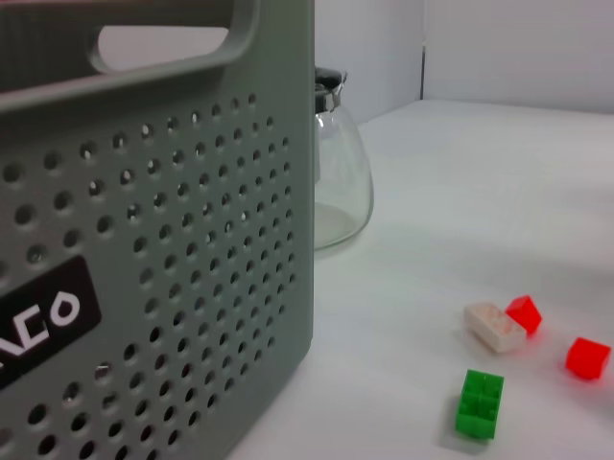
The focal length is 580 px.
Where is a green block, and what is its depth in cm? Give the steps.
Pixel: (480, 403)
Endpoints: (459, 402), (498, 409)
Span in the image = sqrt((498 - 459)^2 + (409 - 402)^2) = 40 px
Real span: about 1.6 cm
Depth = focal length * real span / span in the image = 580 * 1.6 / 40 = 23.2 cm
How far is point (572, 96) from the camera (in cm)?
79.0
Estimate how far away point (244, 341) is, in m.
0.227
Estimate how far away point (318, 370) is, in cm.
29.1
